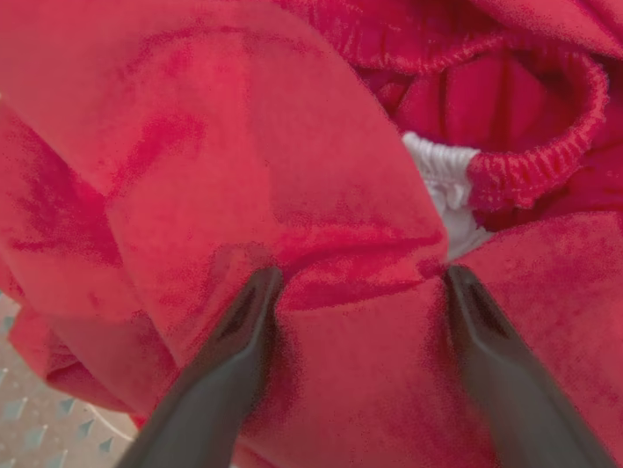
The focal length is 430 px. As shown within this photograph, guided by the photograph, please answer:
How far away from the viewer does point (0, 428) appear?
0.154 meters

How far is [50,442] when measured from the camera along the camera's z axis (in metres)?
0.168

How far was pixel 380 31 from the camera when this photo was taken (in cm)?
11.8

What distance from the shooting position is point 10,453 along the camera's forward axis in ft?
0.504

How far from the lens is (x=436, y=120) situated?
0.123 meters

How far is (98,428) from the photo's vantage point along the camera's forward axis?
18.8 centimetres

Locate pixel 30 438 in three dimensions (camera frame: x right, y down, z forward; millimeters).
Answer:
(-99, 72, 162)

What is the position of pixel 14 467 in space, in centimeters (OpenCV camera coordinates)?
(-9.9, 7.8, 15.3)

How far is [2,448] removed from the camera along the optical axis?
152 mm

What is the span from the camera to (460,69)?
11.6cm

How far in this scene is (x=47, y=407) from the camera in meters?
0.171
